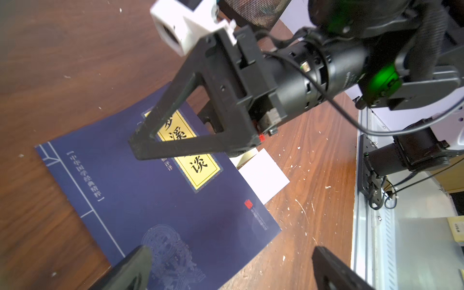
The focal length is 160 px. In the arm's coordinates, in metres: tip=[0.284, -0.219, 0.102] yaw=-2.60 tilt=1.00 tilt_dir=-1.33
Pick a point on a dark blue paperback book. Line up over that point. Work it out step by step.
Dark blue paperback book: at (150, 200)
Where the gripper would land: (199, 245)
Gap right in the picture ≈ -0.051 m
Gap up in the picture ≈ 0.036 m
Picture right, in the arm's axes = (cos(yaw), sin(yaw)) = (cos(-2.60), sin(-2.60)) = (-0.857, -0.516)
Picture up, in the arm's axes = (-sin(yaw), cos(yaw)) = (0.516, -0.857)
Move = gap right * picture right + gap up * picture up = -0.051 * (-0.857, -0.516) + 0.036 * (0.516, -0.857) = (0.062, -0.005) m
New position = tip + move = (0.284, -0.219) + (0.062, -0.005) = (0.346, -0.224) m
Distance to move = sqrt(0.062^2 + (-0.005)^2) = 0.062 m
Already lined up (within 0.02 m)? 0.062 >= 0.02, so no
